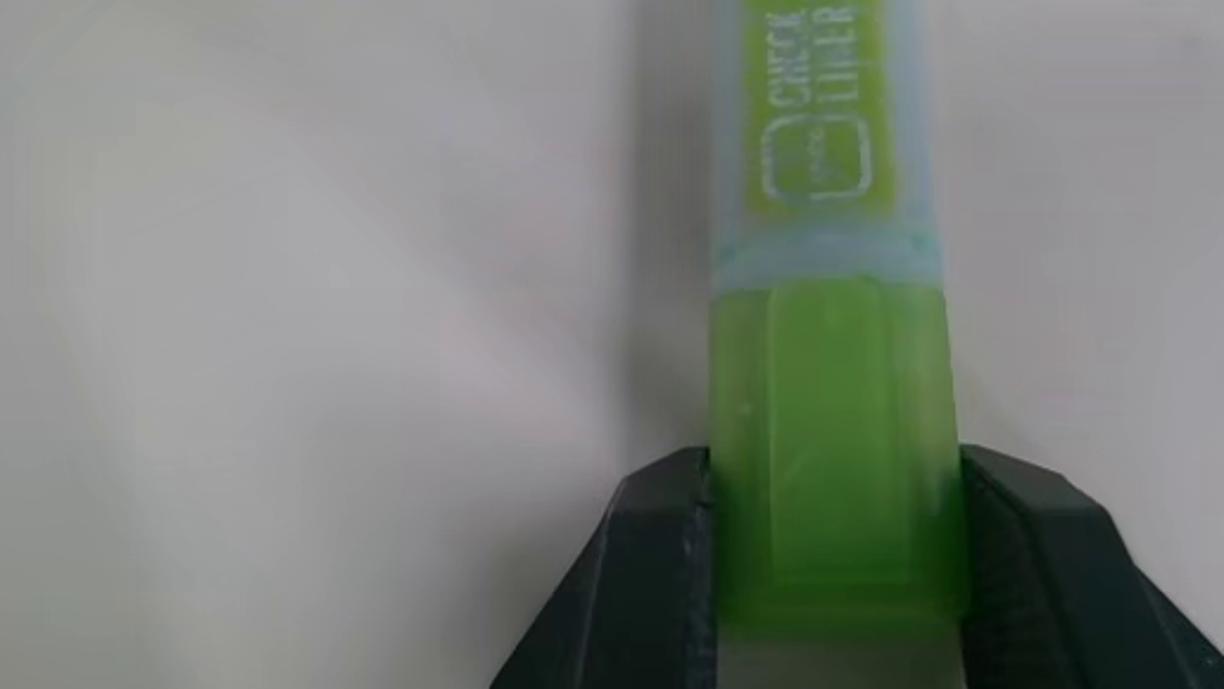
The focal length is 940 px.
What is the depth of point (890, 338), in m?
0.086
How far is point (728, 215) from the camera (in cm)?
9.4
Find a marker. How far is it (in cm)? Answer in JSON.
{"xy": [835, 454], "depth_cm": 8.2}
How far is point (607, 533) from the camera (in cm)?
7.2
